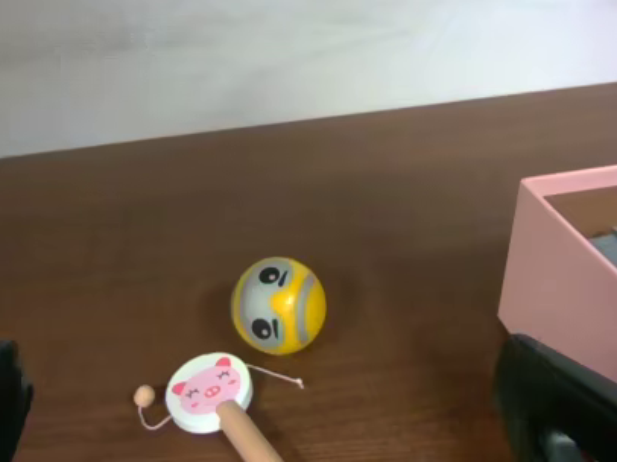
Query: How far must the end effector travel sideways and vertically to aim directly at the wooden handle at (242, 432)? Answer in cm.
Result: 1.2 to the left; 15.3 down
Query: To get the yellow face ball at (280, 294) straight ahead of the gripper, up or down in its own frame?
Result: down
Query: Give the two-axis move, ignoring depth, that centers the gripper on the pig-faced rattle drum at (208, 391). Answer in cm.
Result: 3.3 to the left; 15.5 down
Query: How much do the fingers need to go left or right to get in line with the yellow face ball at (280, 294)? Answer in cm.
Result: 0.8 to the right
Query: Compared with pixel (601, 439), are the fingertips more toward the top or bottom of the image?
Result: top
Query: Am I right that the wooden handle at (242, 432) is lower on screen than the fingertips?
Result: yes
